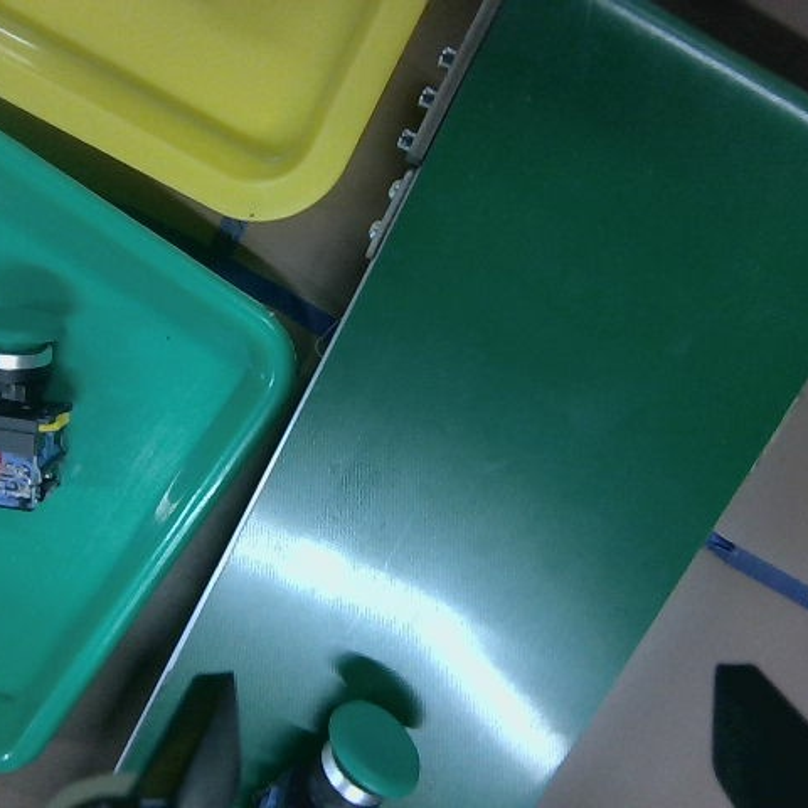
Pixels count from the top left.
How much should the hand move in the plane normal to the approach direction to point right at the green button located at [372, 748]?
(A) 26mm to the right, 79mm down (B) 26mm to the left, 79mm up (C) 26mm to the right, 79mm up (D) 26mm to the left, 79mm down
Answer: D
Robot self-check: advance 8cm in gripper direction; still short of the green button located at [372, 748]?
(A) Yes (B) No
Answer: A
